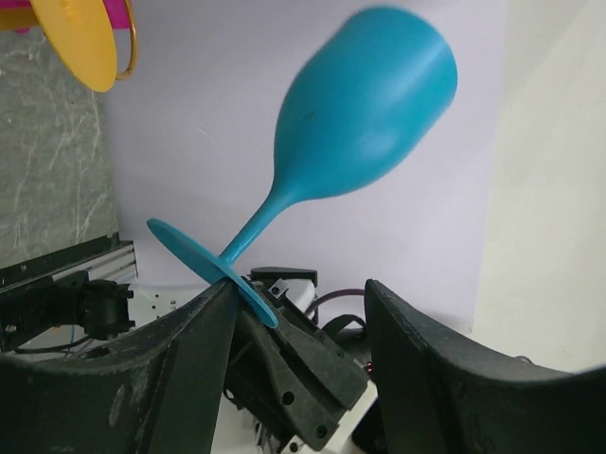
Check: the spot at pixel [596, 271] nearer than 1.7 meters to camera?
yes
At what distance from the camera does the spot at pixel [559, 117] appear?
~791 millimeters
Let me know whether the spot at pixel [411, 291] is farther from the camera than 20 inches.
yes
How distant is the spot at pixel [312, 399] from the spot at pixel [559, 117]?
~860 millimeters
